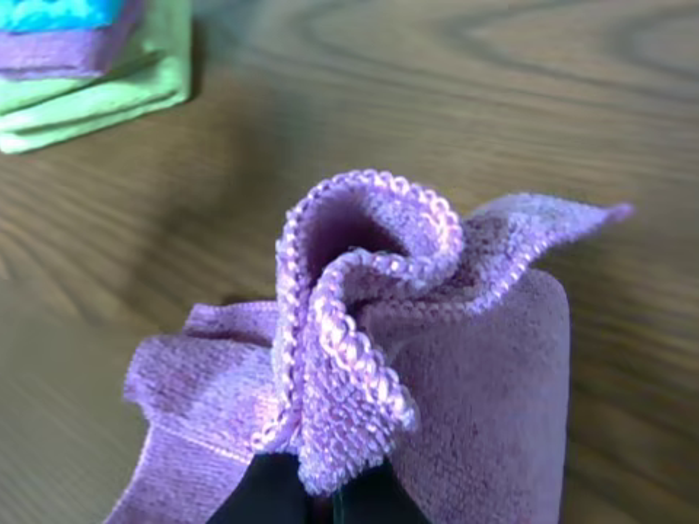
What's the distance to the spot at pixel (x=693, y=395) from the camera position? 17.2 cm
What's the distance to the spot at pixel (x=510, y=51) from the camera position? 27.1 cm
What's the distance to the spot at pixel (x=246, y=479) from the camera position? 6.1 cm
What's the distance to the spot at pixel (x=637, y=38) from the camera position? 25.2 cm
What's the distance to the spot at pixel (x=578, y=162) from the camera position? 22.6 cm
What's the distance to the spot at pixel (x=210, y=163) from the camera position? 29.0 cm
